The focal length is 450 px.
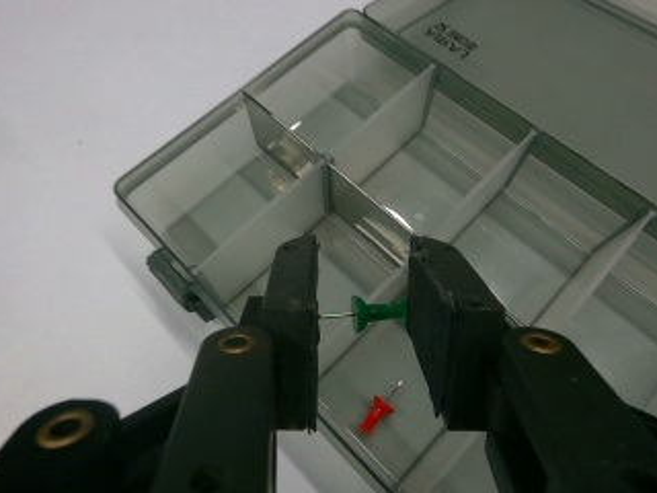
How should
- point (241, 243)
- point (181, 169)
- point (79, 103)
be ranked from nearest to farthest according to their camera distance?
1. point (241, 243)
2. point (181, 169)
3. point (79, 103)

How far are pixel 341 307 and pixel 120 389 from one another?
94mm

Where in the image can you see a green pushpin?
[376, 313]

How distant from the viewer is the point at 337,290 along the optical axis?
0.615 ft

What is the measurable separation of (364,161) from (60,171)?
0.150 metres

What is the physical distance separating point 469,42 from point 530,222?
0.316 ft

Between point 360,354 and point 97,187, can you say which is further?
point 97,187

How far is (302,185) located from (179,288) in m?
0.058

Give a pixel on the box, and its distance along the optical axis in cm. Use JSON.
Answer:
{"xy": [200, 220], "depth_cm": 20.2}

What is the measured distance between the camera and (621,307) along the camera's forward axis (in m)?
0.179

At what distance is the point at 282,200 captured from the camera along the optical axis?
16.1cm

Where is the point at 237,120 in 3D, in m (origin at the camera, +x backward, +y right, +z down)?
(-0.189, -0.039, -0.054)

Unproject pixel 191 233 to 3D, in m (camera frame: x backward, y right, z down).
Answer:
(-0.200, -0.061, -0.006)

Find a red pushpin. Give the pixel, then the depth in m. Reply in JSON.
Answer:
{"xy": [376, 411], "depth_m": 0.162}

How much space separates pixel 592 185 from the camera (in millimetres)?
167

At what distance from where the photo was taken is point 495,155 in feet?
0.681

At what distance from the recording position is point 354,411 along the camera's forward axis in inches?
6.63

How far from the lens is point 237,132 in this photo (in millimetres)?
194

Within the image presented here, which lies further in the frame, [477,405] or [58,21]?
[58,21]

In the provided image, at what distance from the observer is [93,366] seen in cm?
18.0
